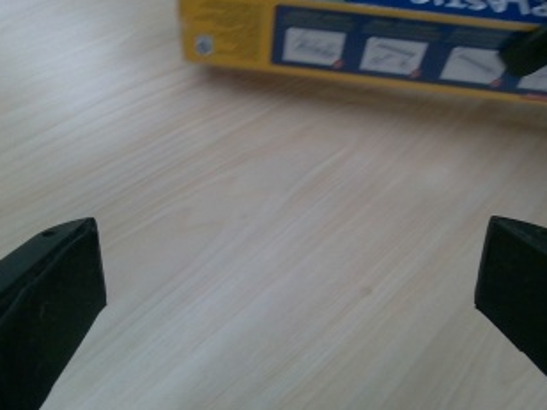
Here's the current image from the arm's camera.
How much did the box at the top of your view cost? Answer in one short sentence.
I can't tell its price from the photo.
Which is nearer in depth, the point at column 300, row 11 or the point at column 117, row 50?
point at column 300, row 11
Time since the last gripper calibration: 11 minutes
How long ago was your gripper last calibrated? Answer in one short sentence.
My gripper was last calibrated 11 minutes ago.
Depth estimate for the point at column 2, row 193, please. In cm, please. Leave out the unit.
22
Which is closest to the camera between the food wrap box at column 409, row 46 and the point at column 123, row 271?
point at column 123, row 271
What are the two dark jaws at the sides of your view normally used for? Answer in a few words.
Gripping and holding objects
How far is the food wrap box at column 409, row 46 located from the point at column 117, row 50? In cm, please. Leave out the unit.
22
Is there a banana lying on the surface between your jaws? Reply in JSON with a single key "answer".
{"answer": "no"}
